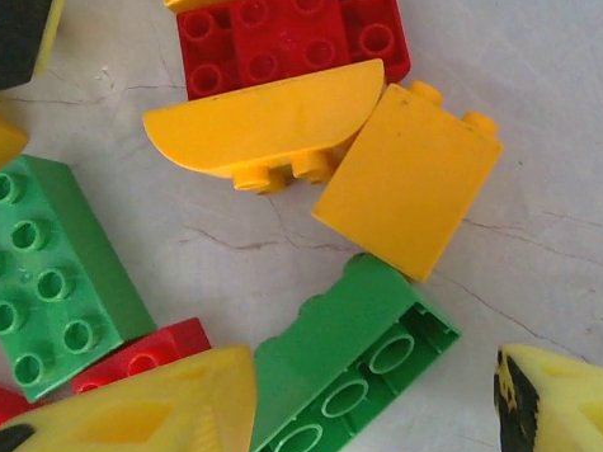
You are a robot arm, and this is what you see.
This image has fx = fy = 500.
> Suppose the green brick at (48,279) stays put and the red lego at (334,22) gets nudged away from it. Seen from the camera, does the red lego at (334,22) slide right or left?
Right.
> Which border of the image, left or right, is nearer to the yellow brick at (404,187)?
Right.
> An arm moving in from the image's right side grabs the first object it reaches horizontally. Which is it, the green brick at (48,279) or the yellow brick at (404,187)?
The yellow brick.
